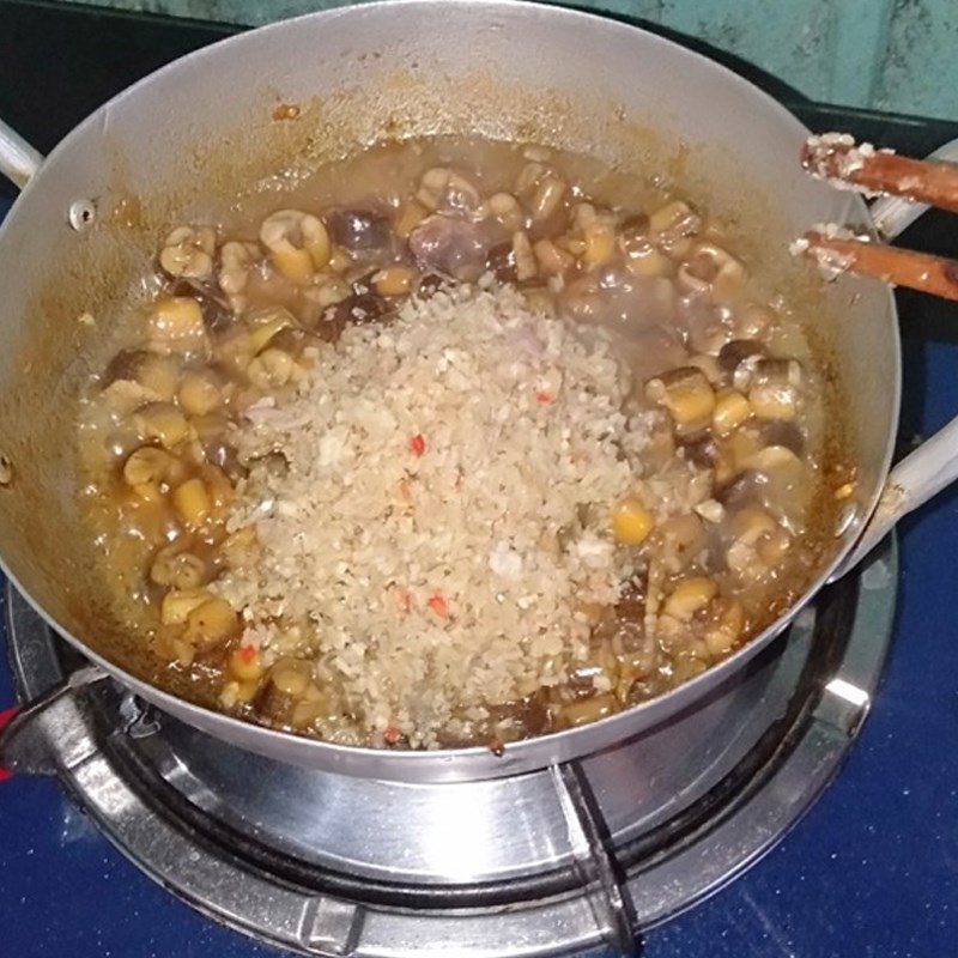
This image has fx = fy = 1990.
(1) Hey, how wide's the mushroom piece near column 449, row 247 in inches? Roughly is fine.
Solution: 1
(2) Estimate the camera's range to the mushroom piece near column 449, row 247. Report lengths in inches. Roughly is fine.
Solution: 27
